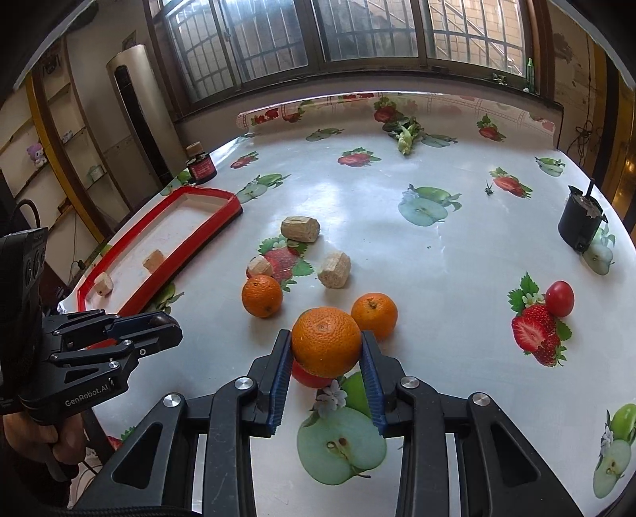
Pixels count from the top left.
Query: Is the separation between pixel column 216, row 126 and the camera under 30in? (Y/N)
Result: N
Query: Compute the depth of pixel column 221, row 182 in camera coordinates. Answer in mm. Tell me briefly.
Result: From the viewpoint of this photo, pixel column 221, row 182 is 442mm away.
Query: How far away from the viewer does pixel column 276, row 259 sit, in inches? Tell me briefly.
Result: The depth of pixel column 276, row 259 is 10.2in.
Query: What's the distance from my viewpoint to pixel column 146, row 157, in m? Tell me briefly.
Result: Pixel column 146, row 157 appears at a camera distance of 1.437m.
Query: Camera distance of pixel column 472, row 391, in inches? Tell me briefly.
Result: From the viewpoint of this photo, pixel column 472, row 391 is 5.3in away.
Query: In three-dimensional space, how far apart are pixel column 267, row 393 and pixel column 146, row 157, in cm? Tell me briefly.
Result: The direct distance between pixel column 267, row 393 and pixel column 146, row 157 works out to 221.7cm.
